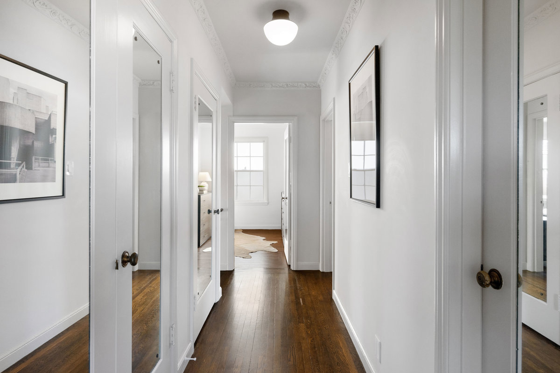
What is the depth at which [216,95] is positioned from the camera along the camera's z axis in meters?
2.97

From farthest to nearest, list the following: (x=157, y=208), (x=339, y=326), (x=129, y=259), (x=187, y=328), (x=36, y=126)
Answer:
(x=339, y=326), (x=187, y=328), (x=157, y=208), (x=129, y=259), (x=36, y=126)

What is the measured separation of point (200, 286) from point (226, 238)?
58.1 inches

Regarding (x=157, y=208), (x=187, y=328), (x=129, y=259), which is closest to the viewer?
(x=129, y=259)

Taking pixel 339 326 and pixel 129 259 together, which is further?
pixel 339 326

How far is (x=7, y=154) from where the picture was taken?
642 millimetres

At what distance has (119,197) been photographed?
1.18 m

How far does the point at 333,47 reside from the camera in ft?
9.68

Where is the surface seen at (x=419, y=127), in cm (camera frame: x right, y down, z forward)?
(59, -25, 124)

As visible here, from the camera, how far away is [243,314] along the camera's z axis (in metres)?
2.72

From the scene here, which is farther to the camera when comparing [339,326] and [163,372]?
[339,326]

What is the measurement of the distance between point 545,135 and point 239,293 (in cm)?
298

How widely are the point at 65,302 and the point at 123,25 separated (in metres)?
1.04

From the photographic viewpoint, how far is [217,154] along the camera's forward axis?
9.87ft

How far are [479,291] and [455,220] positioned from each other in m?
0.28

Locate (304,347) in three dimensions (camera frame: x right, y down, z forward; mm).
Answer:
(186, 1201, 2193)

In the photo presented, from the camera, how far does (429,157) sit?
115cm

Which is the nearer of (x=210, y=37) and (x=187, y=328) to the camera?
(x=187, y=328)

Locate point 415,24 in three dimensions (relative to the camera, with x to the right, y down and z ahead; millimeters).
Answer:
(586, -703, 1273)

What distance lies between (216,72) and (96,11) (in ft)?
6.84

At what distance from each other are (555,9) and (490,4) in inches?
12.3

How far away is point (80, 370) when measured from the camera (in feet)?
3.06

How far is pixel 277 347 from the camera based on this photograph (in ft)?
7.20
